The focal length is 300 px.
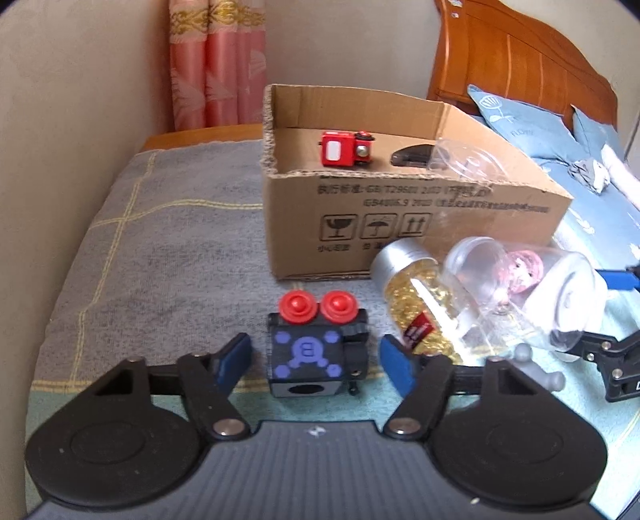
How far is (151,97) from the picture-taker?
380 millimetres

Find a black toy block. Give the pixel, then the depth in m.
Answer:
[315, 357], 0.131 m

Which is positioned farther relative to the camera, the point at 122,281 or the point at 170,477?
the point at 122,281

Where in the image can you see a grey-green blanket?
(161,261)

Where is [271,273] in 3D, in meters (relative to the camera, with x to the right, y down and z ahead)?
(-0.028, 0.003, 0.187)

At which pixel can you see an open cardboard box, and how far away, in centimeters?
(401,224), 17.0 centimeters

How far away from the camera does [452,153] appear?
0.25m

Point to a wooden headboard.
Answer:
(521, 61)

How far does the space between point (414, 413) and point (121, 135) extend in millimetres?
415

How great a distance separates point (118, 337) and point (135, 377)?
0.329ft

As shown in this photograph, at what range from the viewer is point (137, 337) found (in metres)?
0.15

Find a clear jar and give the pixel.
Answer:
[521,292]

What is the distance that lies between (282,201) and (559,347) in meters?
0.16

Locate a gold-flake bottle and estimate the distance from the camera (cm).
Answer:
[415, 304], 15.1 cm

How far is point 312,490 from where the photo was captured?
0.137 ft

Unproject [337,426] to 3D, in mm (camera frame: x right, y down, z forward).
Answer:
(5, 36, 60)

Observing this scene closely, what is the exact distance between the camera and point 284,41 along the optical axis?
35.08 inches

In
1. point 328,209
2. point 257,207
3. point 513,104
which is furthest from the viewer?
point 513,104

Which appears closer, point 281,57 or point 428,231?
point 428,231

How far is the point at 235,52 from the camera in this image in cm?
41.3

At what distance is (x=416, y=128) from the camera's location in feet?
1.21

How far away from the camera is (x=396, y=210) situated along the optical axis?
6.36 inches

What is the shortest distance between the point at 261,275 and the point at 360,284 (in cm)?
6.6
